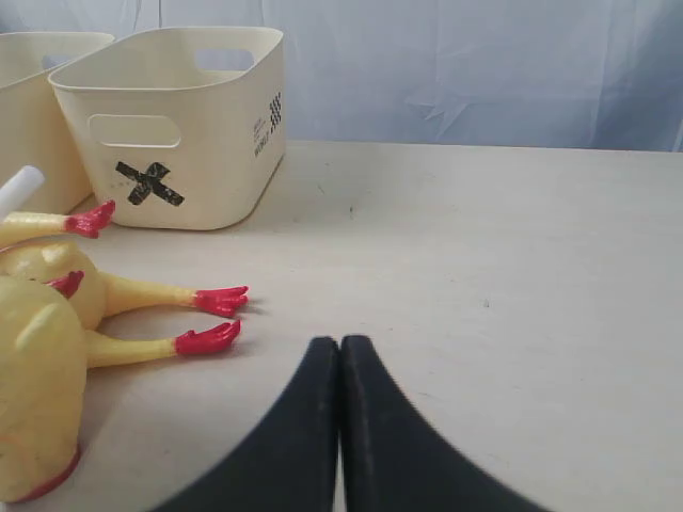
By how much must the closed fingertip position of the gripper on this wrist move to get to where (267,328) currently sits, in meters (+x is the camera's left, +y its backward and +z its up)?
(0.054, -0.275, -0.038)

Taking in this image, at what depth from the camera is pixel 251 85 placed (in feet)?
1.585

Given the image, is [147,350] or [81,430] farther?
[147,350]

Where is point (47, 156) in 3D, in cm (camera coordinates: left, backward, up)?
(27.6, -50.1, 7.4)

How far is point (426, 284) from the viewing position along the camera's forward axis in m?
0.435

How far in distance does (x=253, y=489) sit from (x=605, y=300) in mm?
412

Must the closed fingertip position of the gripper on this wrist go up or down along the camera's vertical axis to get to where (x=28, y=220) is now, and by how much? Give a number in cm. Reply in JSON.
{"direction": "up", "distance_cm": 4.2}

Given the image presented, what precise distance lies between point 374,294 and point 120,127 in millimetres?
271

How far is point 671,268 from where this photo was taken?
0.444m

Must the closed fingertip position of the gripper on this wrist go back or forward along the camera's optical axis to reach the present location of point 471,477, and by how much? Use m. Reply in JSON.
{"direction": "back", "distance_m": 0.055}

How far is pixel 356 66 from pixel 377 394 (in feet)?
2.388

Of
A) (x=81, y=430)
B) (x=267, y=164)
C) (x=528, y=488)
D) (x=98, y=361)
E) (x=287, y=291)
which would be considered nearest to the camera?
(x=528, y=488)

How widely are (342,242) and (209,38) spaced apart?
1.091 feet

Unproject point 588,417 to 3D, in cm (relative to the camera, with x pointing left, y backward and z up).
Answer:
(-15.1, -32.3, -11.1)

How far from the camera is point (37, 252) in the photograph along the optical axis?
35.2cm

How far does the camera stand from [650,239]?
0.482 metres

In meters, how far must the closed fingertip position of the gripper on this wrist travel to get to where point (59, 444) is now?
0.226

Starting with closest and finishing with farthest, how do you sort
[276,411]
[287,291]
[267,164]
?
[276,411] → [287,291] → [267,164]

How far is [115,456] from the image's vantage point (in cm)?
30.9

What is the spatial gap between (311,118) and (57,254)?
0.532 meters

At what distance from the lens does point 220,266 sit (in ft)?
1.525

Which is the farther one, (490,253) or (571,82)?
(571,82)

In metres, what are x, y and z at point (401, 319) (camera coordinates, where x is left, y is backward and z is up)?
(-0.047, -0.399, -0.064)

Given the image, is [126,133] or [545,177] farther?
[545,177]

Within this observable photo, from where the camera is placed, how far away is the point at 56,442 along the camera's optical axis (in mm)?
272

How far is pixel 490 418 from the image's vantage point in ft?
1.060
